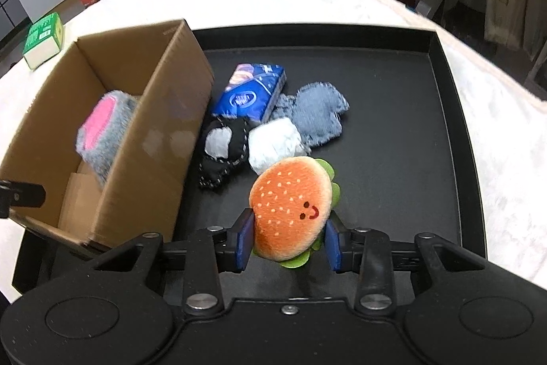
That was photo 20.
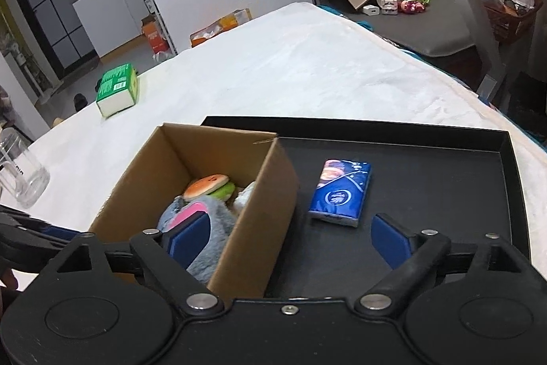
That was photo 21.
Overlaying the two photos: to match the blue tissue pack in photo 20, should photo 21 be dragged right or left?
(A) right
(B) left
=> B
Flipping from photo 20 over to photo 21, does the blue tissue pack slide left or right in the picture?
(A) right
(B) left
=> A
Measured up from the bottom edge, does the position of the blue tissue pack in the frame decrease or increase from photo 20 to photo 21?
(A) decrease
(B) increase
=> A
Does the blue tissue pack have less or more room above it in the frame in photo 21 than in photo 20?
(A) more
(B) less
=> A
